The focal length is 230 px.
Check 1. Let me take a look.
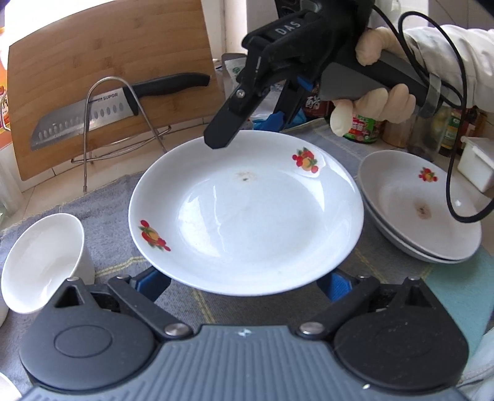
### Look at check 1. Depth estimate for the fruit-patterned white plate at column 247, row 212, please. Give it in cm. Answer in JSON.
{"estimate_cm": 18.8}

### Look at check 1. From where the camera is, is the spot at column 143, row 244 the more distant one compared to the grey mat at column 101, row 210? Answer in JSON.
{"estimate": false}

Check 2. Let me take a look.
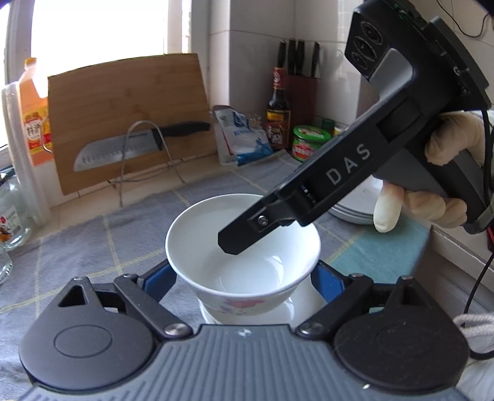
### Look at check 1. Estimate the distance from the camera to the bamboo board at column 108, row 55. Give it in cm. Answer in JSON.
{"estimate_cm": 24.5}

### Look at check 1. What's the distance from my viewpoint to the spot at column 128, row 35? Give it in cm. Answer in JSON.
{"estimate_cm": 24.6}

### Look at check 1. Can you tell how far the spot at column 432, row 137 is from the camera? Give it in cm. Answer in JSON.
{"estimate_cm": 30.3}

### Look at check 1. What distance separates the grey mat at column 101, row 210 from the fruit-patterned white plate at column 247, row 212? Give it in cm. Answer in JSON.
{"estimate_cm": 19.8}

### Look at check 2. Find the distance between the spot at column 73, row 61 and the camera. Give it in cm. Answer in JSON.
{"estimate_cm": 39.1}

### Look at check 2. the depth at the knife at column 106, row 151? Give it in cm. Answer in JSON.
{"estimate_cm": 37.6}

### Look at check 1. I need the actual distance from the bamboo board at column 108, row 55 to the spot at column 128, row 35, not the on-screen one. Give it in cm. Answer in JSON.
{"estimate_cm": 4.5}

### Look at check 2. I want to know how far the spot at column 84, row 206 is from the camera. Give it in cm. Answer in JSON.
{"estimate_cm": 40.8}

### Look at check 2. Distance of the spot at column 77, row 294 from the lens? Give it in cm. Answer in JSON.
{"estimate_cm": 7.5}

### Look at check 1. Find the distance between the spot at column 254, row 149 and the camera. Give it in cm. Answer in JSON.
{"estimate_cm": 22.3}

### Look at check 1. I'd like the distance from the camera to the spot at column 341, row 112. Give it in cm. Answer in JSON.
{"estimate_cm": 16.3}

